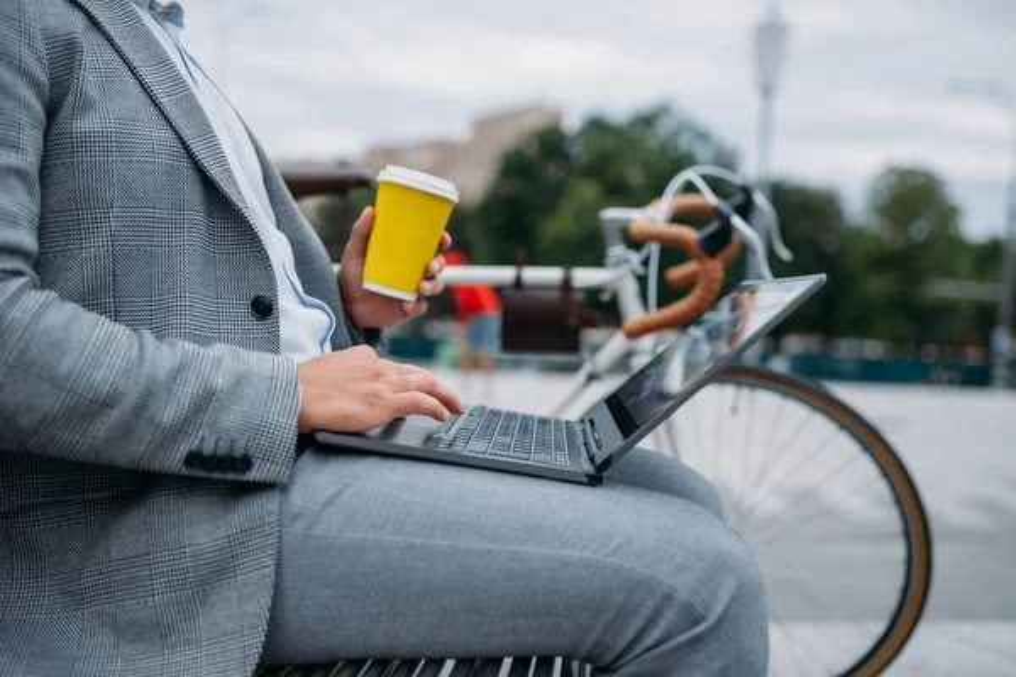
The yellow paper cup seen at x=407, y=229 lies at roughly 132.5 centimeters from the camera.
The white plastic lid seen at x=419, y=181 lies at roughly 129.7 centimeters from the camera.
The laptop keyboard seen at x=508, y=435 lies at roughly 123.1 centimeters from the camera.
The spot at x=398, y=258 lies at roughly 134.1 centimeters from the camera.
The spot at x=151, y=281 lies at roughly 111.3 centimeters from the camera.
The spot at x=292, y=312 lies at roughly 123.6 centimeters from the camera.
